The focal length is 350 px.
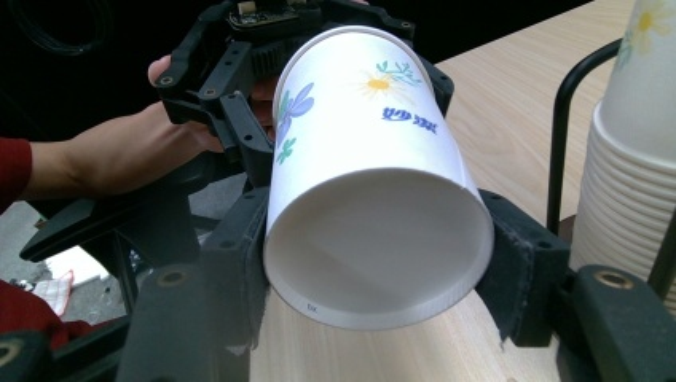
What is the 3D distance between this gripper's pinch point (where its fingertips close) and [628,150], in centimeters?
10.1

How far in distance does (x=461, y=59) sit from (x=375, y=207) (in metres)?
0.48

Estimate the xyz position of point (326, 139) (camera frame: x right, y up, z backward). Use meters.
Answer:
(-0.002, 0.010, -0.070)

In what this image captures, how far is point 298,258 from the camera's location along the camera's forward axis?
0.07 meters

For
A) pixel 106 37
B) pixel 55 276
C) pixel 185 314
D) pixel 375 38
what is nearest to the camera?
pixel 185 314

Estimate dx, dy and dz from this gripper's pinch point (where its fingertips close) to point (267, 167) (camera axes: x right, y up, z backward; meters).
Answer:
(-0.033, 0.014, -0.009)

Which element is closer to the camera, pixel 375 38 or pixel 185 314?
pixel 185 314

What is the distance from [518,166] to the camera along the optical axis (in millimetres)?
293

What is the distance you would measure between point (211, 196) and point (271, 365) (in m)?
1.43

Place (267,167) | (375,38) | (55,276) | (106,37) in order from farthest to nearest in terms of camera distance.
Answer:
(55,276)
(106,37)
(267,167)
(375,38)

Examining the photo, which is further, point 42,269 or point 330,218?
point 42,269

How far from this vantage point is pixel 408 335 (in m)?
0.21

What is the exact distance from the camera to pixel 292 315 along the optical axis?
25.3cm

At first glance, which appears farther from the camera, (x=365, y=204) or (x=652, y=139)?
(x=652, y=139)

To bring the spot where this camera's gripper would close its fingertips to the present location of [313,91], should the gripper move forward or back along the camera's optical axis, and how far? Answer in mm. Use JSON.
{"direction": "back", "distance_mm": 28}

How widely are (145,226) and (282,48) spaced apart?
1.166ft

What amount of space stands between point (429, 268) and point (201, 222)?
4.538 ft

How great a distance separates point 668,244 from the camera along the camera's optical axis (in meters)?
0.11

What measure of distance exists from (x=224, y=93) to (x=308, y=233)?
0.325ft

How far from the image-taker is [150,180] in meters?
0.38

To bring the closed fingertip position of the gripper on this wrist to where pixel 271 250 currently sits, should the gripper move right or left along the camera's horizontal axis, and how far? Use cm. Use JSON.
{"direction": "left", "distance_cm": 2.2}

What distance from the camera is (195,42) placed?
16.7cm

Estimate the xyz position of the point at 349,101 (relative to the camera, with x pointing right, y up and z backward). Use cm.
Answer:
(0.3, 2.0, -7.6)

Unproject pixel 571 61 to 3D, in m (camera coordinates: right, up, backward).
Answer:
(0.264, 0.146, -0.387)

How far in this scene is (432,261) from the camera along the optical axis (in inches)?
2.96

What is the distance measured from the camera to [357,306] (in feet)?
0.26
